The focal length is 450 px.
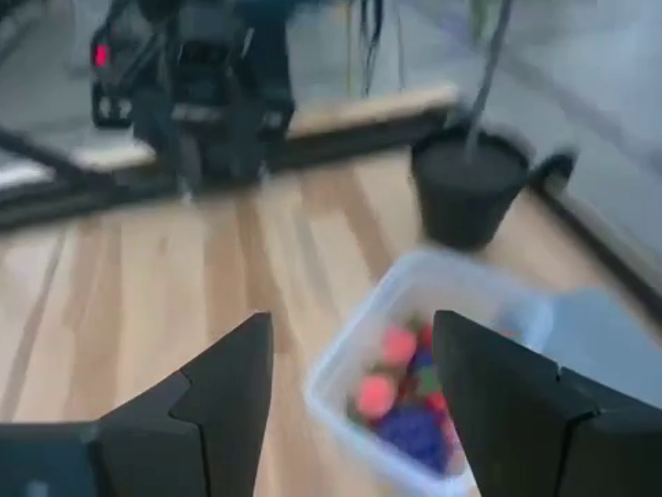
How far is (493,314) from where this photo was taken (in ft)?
1.24

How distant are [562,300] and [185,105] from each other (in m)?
0.38

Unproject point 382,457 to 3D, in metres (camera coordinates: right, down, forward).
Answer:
(0.030, 0.121, 0.261)

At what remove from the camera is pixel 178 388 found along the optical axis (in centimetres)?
6.6

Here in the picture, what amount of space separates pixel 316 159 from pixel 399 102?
19.7cm

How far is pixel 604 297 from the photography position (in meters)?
0.42

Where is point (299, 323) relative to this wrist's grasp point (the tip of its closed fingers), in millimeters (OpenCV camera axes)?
(-37, 55, 331)

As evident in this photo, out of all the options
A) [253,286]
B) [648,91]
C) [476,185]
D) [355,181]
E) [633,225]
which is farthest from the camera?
[648,91]

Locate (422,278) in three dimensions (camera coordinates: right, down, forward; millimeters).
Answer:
(79, 26, 391)

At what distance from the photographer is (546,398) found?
6.5 centimetres

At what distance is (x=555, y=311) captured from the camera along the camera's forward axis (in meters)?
0.40

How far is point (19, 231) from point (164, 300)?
269mm

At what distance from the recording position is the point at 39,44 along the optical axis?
12.330 ft

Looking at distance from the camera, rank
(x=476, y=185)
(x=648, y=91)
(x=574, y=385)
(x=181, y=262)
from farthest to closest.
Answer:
(x=648, y=91), (x=181, y=262), (x=476, y=185), (x=574, y=385)

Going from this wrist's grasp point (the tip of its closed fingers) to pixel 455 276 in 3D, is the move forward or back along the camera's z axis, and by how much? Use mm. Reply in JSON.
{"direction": "forward", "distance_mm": 269}

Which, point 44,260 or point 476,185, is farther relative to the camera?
point 44,260

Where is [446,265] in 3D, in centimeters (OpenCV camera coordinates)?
(9.5, 1.4, 37.7)

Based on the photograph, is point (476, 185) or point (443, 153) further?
point (443, 153)

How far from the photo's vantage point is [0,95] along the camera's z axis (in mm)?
3020

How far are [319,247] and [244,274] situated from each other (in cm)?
9.0

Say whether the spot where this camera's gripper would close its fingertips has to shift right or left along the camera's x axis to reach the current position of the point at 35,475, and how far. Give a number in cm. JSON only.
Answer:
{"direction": "left", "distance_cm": 3.0}

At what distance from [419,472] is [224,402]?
0.742ft

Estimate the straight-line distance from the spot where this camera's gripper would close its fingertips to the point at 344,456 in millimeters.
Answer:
276

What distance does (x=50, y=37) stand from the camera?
12.680 ft

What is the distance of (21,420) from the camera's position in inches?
15.01

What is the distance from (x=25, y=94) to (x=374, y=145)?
3.31m

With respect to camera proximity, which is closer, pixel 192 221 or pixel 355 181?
pixel 192 221
